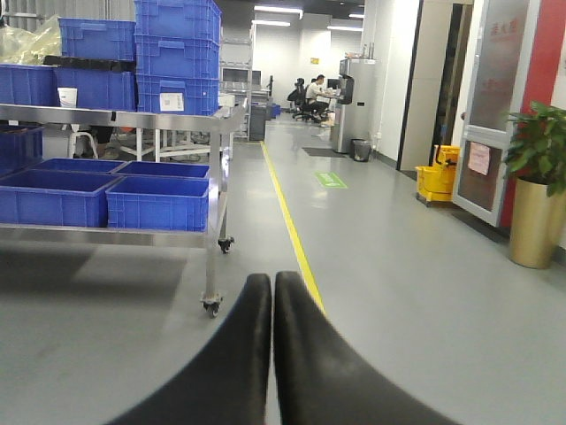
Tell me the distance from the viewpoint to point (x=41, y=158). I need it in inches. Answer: Close to 91 in.
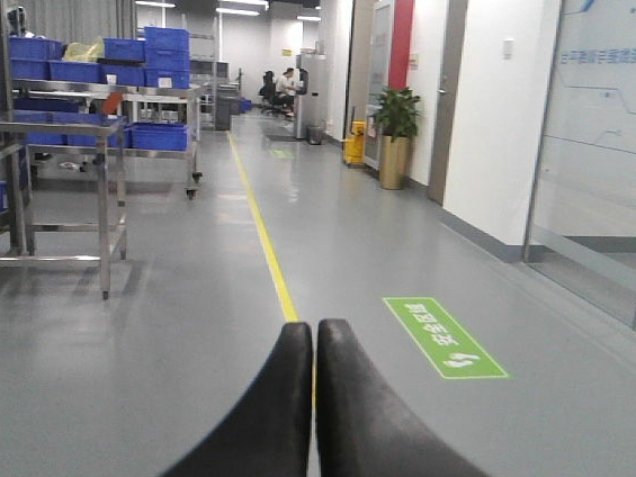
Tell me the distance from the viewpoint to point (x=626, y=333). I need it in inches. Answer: Close to 101 in.
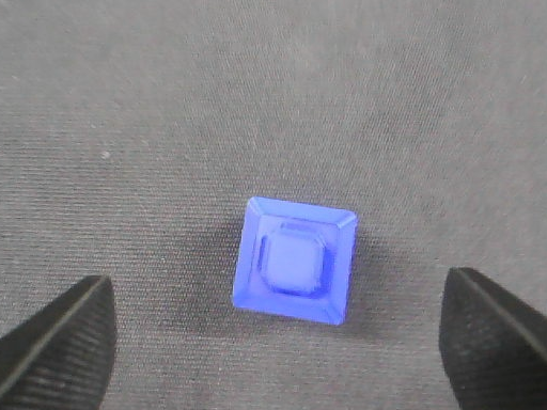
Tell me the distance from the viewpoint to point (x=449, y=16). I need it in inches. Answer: Close to 11 in.
